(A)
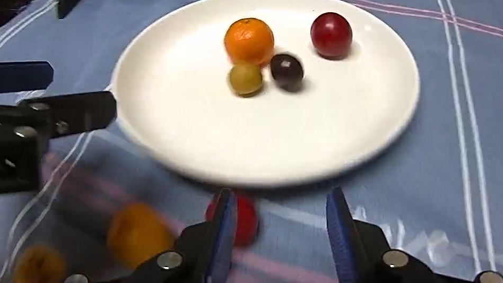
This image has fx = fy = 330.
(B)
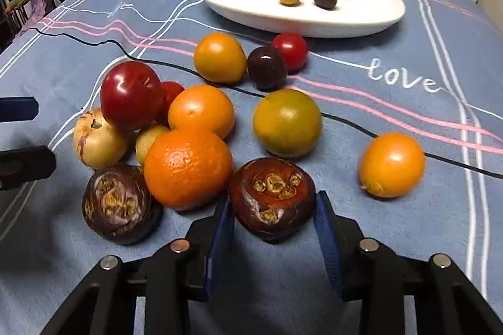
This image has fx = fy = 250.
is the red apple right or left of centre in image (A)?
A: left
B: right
B: right
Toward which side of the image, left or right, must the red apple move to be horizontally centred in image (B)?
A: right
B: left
A: right
